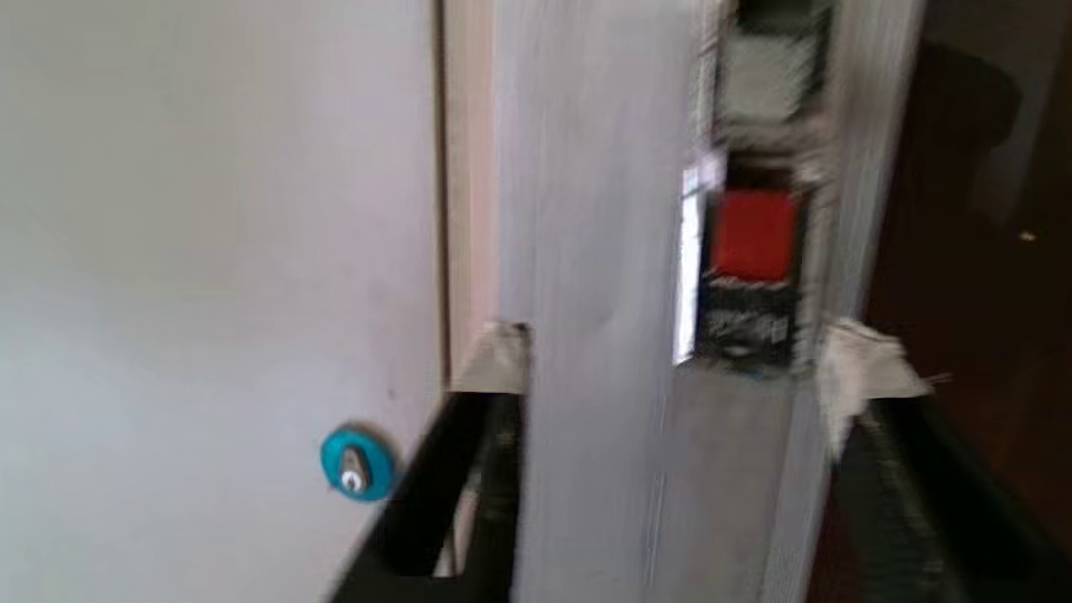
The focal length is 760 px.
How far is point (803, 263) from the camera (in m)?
0.141
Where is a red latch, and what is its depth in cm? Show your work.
Pixel: (755, 233)
Edge pixels: (749, 282), (759, 189)
Span in pixels = √((759 - 749)² + (282 - 189)²) = 94 px
Physical span ≈ 1.7 cm
Depth = focal length · physical span / span in pixels = 760 · 1.7 / 94 = 13.7 cm
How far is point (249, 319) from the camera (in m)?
0.436
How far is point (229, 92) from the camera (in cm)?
39.1
